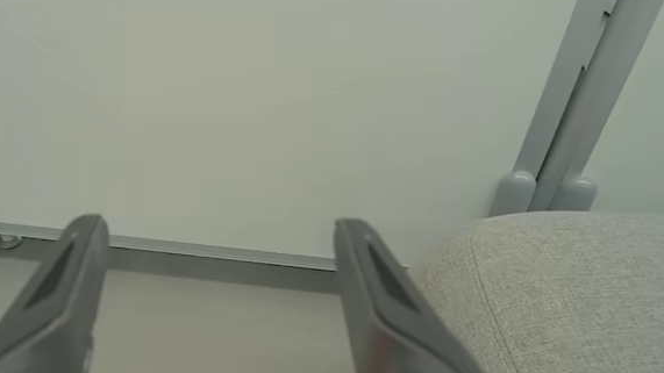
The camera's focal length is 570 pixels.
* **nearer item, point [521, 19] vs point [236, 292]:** Point [521, 19]
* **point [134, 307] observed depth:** 743 millimetres
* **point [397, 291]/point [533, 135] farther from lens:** Point [533, 135]
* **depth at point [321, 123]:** 681 millimetres
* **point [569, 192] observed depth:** 741 millimetres
